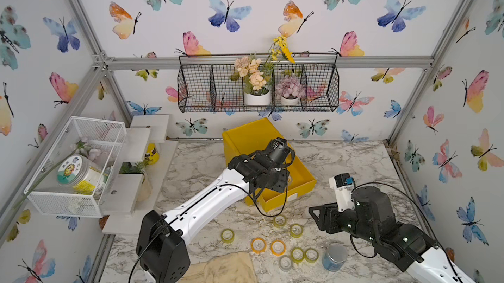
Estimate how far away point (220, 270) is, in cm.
85.8
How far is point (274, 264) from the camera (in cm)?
88.0
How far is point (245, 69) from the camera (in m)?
0.838
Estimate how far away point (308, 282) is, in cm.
84.1
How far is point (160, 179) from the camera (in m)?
1.100
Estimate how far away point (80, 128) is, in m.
0.780
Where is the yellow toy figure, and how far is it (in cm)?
(153, 156), 110.1 cm
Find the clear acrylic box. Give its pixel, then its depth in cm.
(72, 178), 63.2 cm
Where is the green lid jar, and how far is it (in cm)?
(76, 169), 63.8 cm
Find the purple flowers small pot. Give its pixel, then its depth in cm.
(289, 89), 88.9 cm
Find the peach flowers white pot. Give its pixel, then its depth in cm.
(255, 75), 82.2 cm
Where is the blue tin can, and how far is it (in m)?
(335, 256), 0.812 m
